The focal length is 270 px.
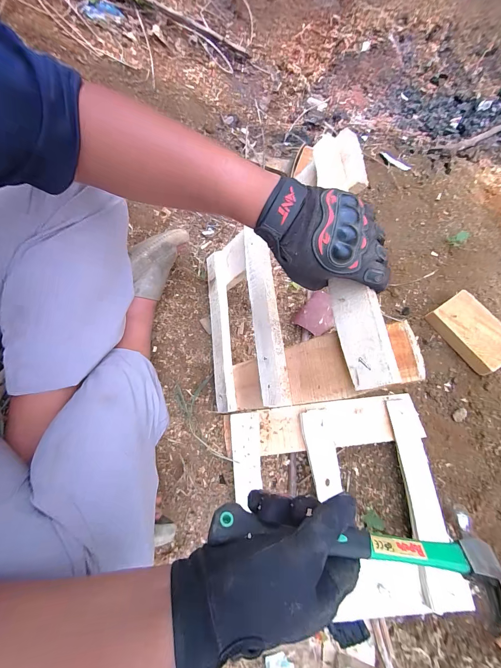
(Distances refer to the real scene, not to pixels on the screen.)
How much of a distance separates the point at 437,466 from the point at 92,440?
0.63 meters

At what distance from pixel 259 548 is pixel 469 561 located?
20.3 cm

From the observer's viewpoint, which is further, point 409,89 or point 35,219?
point 409,89

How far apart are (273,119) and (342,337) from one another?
0.85 metres

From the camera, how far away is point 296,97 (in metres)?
0.89

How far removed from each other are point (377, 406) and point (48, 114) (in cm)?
64.9

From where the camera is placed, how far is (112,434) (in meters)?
0.35

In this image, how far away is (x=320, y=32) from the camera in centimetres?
90.4

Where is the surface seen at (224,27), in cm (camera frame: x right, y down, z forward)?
(-8.1, -95.9, 85.1)

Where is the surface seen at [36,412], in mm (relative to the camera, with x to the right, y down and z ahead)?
(-308, 113, 390)

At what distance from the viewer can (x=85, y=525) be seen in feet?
0.93

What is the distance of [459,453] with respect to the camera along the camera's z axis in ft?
1.81

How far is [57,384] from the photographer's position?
15.52 inches

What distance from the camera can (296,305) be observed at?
0.66 metres

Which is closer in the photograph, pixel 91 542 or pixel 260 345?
pixel 91 542

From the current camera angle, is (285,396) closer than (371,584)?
Yes

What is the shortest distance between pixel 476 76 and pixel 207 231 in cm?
126.6

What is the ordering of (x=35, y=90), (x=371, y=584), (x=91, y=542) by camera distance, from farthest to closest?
(x=371, y=584), (x=91, y=542), (x=35, y=90)

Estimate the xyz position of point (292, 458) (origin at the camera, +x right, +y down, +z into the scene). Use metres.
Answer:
(0.088, 0.262, 0.572)

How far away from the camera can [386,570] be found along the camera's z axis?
480 millimetres

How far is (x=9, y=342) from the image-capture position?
0.38 metres

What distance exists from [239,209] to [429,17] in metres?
1.35

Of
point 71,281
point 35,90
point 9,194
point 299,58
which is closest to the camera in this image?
point 35,90
